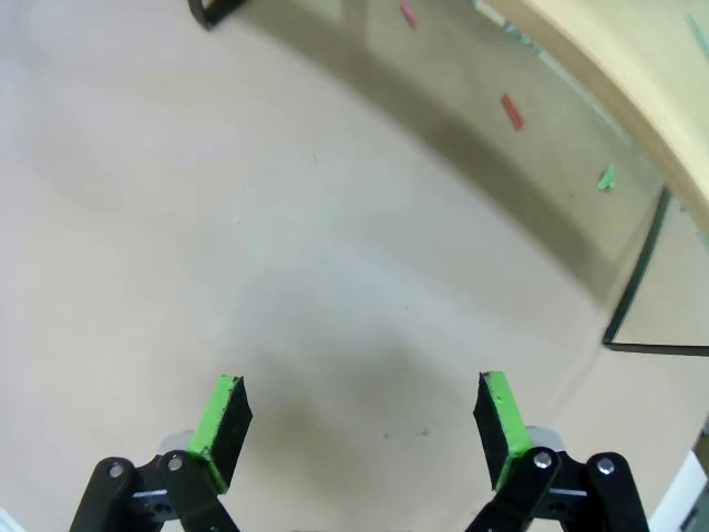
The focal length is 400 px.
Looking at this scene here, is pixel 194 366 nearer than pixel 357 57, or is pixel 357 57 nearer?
pixel 194 366

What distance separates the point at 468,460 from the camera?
255 mm

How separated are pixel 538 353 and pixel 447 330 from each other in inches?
3.01

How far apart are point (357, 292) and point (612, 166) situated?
25.0 centimetres

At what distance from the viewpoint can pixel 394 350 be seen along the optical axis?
25.5 cm

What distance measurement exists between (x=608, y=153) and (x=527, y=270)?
145 millimetres

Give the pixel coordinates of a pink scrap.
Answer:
(410, 12)

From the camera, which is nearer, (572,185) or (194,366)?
(194,366)

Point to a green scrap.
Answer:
(607, 176)

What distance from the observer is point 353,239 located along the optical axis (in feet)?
0.844

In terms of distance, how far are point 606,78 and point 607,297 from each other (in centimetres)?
22.2

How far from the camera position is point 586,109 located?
29.3cm

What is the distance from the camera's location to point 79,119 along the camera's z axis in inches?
9.40

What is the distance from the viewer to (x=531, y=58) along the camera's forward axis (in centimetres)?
29.0

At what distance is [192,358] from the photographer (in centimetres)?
23.9

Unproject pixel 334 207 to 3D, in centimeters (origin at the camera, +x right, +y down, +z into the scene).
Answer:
(-1.4, -4.3, 25.7)

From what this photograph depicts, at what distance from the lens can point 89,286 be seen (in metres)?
0.232

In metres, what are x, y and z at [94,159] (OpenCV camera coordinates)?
(-0.189, -0.083, 0.239)
